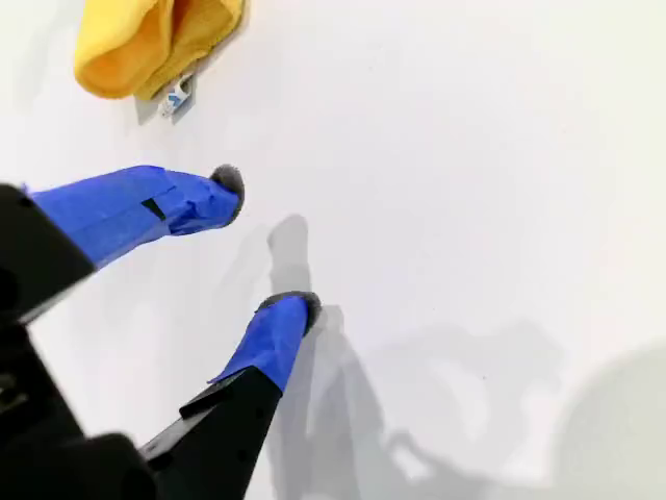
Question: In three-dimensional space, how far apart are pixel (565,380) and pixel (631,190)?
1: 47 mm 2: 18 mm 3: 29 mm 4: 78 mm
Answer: 1

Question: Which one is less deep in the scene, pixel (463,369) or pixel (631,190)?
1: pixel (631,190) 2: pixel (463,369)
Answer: 1

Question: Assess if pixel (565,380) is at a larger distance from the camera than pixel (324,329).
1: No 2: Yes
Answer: 1

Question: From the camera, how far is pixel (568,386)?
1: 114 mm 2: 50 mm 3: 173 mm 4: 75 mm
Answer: 1

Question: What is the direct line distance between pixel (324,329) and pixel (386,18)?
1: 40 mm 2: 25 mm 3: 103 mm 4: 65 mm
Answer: 3

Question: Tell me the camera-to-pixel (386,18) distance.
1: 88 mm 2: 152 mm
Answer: 2

